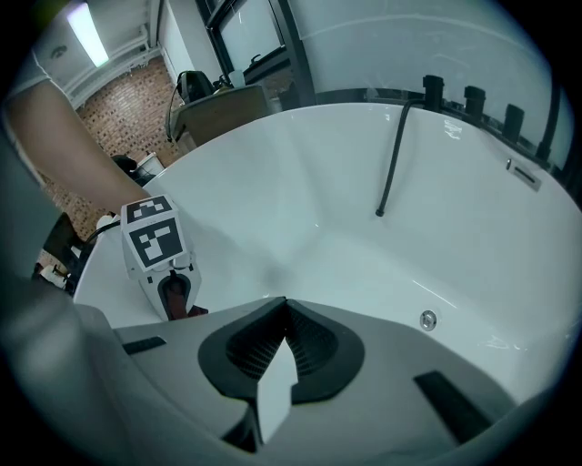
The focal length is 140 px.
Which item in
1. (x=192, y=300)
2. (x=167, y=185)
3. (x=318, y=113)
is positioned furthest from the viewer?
(x=318, y=113)

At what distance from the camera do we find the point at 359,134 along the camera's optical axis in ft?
0.918

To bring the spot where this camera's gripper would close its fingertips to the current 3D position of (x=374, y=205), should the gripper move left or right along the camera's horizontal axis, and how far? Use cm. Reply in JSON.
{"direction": "right", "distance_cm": 25.3}

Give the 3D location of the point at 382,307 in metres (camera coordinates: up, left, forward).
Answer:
(-0.215, -0.274, 0.330)

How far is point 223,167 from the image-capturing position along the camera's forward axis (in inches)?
12.94

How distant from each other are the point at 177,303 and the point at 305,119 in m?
0.546

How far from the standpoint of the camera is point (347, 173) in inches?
14.40

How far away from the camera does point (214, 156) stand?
30.8 centimetres

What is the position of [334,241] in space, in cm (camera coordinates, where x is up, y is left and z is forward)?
(-3.1, -16.8, 49.4)

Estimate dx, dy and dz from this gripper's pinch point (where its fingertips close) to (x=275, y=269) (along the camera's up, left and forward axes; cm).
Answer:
(-7.7, 4.1, 37.4)

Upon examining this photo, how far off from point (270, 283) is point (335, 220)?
0.320m

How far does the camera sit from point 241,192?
1.235 feet

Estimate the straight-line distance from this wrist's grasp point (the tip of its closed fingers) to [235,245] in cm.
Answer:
33.3

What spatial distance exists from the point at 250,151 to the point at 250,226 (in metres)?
0.223

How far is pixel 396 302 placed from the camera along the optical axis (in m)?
0.322

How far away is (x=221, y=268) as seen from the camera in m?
0.390

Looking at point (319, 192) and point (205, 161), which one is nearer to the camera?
point (205, 161)

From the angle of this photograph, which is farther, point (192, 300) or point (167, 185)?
point (167, 185)

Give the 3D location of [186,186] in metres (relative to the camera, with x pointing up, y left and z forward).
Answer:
(0.117, 0.251, 0.287)

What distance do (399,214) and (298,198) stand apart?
32.8cm

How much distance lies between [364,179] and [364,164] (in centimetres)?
4.3

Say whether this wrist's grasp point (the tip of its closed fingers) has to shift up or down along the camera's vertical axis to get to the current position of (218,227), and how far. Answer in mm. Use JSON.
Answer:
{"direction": "up", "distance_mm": 70}

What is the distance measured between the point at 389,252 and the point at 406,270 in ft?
0.268

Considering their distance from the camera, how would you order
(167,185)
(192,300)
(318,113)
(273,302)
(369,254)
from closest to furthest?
(273,302) < (192,300) < (167,185) < (318,113) < (369,254)

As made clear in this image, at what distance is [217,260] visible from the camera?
0.379 metres

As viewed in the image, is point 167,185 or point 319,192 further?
point 319,192

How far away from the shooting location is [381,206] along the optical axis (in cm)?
32.9
